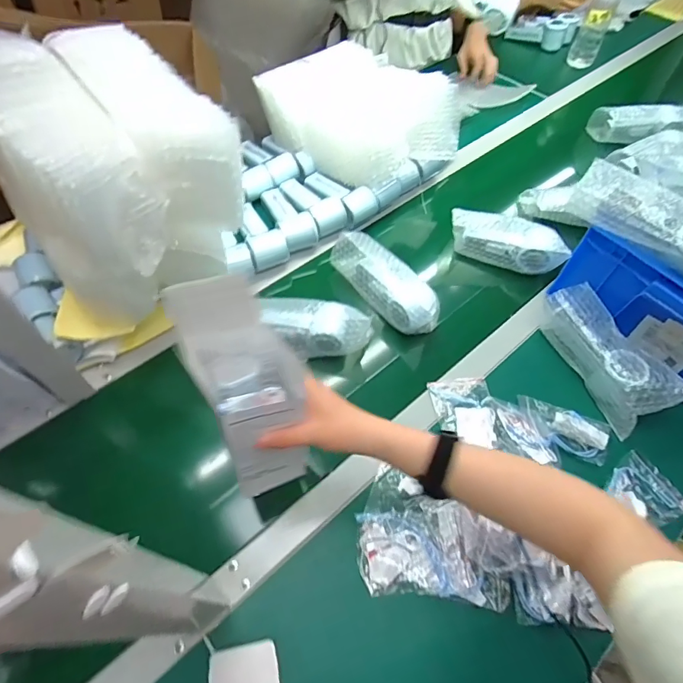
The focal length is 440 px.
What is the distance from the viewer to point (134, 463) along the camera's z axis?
2.732ft

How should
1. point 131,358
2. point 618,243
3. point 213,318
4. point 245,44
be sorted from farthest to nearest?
point 245,44
point 131,358
point 618,243
point 213,318

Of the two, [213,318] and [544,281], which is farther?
[544,281]

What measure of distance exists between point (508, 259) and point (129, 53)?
62.1 cm

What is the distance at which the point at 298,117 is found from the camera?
79.3 cm

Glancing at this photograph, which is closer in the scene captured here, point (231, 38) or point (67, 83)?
point (67, 83)

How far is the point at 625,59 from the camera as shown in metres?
1.11

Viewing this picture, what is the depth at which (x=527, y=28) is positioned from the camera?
3.878 ft

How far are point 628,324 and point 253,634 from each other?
63.8cm

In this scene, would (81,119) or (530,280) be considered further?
(530,280)

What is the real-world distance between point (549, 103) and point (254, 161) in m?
0.71

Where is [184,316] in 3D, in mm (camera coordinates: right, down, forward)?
(-126, -20, 349)

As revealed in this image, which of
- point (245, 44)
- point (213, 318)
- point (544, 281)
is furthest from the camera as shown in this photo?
point (245, 44)

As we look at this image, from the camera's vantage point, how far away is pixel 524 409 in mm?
603

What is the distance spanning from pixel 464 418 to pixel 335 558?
24.8 centimetres

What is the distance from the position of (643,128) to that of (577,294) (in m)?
0.54

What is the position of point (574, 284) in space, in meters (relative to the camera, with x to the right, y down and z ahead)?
(0.359, -0.087, 0.671)

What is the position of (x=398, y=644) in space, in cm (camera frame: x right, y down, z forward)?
(6.5, 34.9, 50.1)

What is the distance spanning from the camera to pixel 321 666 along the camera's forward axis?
497 mm

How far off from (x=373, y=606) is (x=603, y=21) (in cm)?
134.7

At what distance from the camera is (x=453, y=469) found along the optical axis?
1.285ft

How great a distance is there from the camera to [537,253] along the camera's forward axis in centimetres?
72.7

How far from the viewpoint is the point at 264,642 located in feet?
1.52
